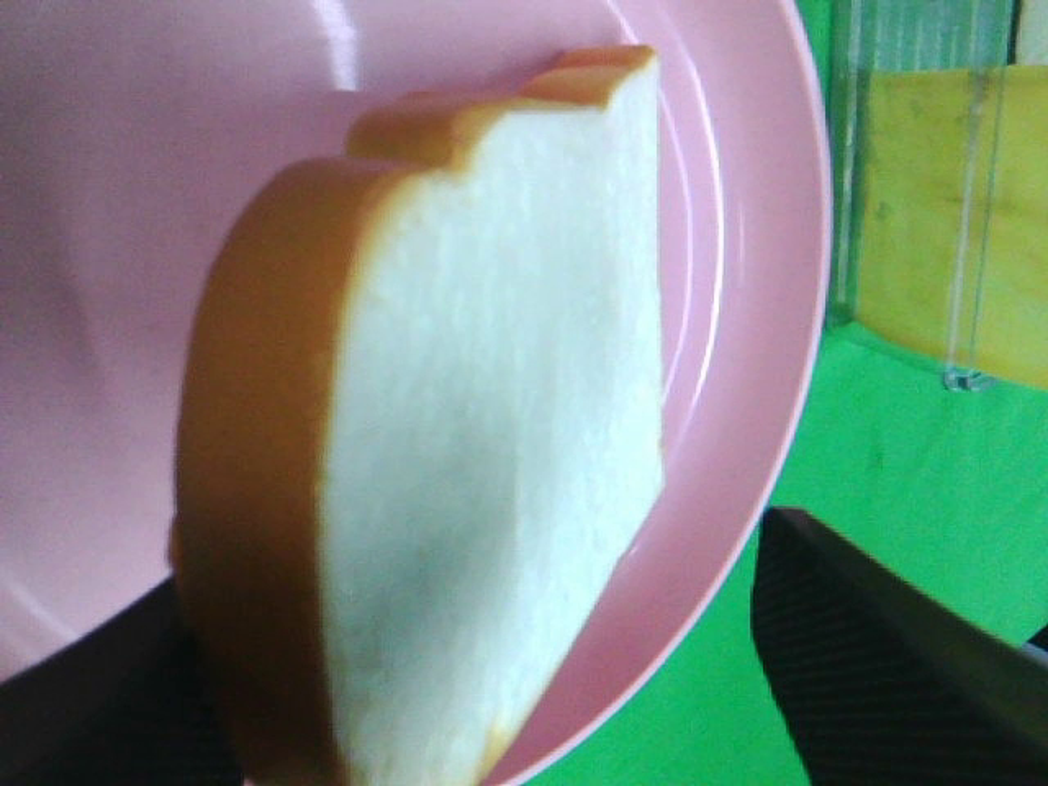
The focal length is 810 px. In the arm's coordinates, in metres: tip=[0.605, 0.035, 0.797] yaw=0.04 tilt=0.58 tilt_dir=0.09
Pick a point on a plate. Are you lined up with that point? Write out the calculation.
Plate: pixel (151, 113)
Spot straight below the gripper: (356, 428)
Gap right in the picture ≈ -0.032 m
Gap up in the picture ≈ 0.062 m
Picture right, in the arm's axes = (cos(yaw), sin(yaw)) = (cos(0.04), sin(0.04)) = (0.999, 0.040)
Picture up, in the arm's axes = (-sin(yaw), cos(yaw)) = (-0.040, 0.999)
Move = gap right × picture right + gap up × picture up = -0.032 × (0.999, 0.040) + 0.062 × (-0.040, 0.999) = (-0.034, 0.061) m
Goal = tip + move = (0.605, 0.035) + (-0.034, 0.061) = (0.571, 0.096) m
Distance to move = √((-0.034)² + 0.061²) = 0.070 m
Lined up (within 0.02 m)? 0.070 ≥ 0.02, so no
